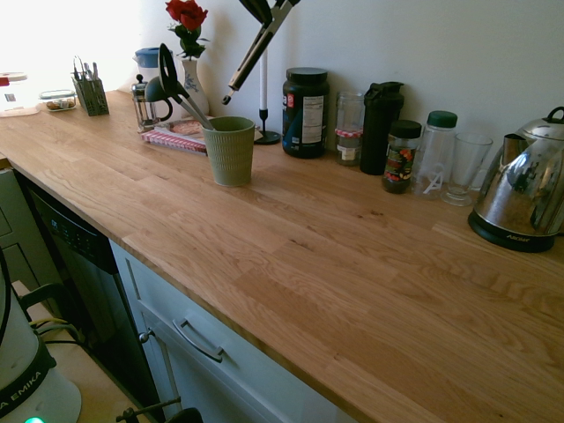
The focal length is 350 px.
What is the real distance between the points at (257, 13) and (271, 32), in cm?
4.4
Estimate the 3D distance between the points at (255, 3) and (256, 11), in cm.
2.2
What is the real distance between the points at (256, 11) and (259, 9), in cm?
1.4
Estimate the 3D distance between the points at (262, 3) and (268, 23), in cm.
3.9
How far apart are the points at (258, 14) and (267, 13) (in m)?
0.018
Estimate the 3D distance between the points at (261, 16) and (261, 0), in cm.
3.1
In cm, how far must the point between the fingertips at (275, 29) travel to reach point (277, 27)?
0.9
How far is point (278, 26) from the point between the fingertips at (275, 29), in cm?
0.9
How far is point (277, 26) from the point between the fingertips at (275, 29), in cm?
0.9
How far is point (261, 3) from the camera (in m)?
0.644
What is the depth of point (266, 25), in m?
0.685
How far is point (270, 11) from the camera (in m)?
0.665
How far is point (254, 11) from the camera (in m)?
0.669
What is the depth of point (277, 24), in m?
0.690
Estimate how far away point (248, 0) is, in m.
0.646
